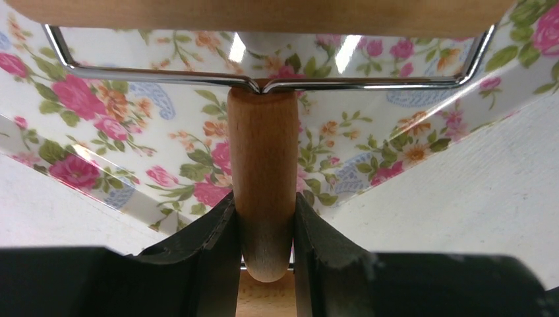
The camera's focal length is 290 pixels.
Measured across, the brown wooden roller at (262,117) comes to 0.023 metres.
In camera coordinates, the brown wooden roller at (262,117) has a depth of 0.084 metres.
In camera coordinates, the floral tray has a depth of 0.166 metres.
